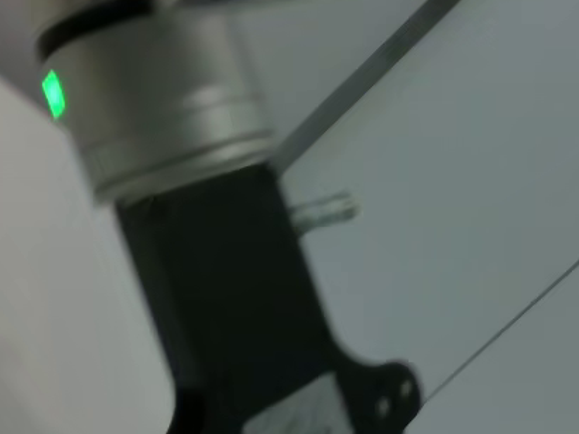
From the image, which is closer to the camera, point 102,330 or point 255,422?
point 255,422

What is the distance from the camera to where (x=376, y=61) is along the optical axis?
0.839 metres

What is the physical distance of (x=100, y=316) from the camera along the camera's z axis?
0.536m

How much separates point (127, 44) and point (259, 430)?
11.0 centimetres

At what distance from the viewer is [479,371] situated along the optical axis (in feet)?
2.141

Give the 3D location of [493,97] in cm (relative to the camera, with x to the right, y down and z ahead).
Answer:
(18.1, -10.6, 75.0)

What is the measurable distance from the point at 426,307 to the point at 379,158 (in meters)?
0.160

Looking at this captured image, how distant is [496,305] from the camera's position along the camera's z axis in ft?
2.193

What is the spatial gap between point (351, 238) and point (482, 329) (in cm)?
15.5

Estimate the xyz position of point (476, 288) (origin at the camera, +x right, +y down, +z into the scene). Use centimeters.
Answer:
(15.1, 5.7, 68.3)

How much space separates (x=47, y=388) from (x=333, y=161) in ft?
1.429

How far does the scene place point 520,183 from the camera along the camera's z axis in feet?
2.297

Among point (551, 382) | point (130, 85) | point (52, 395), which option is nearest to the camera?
point (130, 85)

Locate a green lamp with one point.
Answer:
(52, 93)

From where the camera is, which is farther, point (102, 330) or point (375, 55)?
point (375, 55)

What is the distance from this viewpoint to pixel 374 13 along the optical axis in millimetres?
816

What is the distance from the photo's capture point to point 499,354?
2.132 feet

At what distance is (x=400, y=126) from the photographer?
791 millimetres
